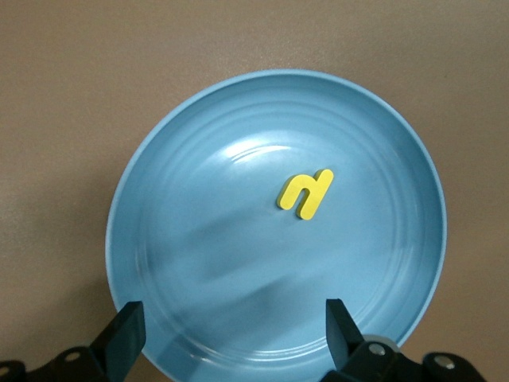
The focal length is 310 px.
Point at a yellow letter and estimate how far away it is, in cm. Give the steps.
Position in the image: (308, 192)
Opposite edges: (288, 179), (323, 198)
Span in pixels = sqrt((323 - 288)^2 + (198 - 179)^2) = 40 px
Physical span: about 2.4 cm
Distance = focal length * physical span / span in pixels = 310 * 2.4 / 40 = 18.6 cm
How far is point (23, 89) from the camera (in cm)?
16.3
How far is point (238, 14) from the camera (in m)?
0.176
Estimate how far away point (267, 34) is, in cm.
18.0
